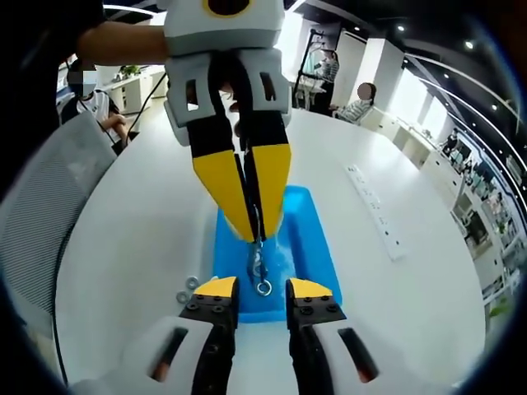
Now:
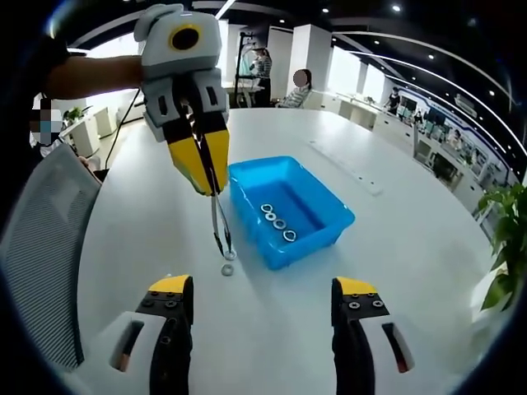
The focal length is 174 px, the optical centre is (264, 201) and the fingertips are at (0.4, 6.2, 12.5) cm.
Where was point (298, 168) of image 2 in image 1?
[310, 205]
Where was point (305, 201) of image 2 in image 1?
[304, 250]
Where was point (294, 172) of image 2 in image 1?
[305, 209]
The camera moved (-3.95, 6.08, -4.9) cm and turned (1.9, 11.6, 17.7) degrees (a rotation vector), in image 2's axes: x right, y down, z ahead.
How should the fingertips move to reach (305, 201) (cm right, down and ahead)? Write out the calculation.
In image 1: (304, 250)
Lens distortion: small
With the camera's turn undone = (304, 250) rotated by (-1.9, -11.6, -17.7) degrees = (282, 246)
Disparity in y = 246 - 201 = 45 px
Pixels from centre = 246 - 201 = 45 px
Depth = (focal length * move down - pixels from centre * move ahead) / disparity = (174 * 6.08 - 45 * (-4.9)) / 45 = (1057.92 - (-220.5)) / 45 = 1278.42 / 45 = 28.4 cm
Right of the camera = (x - centre x) * depth / focal length = (305 - 264) * 28.4 / 174 = 6.7 cm
Down from the camera = (y - centre y) * depth / focal length = (201 - 201) * 28.4 / 174 = 0.0 cm
Offset = (right, down, depth) - fingertips = (6.7, 0.0, 28.4) - (0.4, 6.2, 12.5) = (6.3, -6.2, 15.9) cm
Between the fingers? no
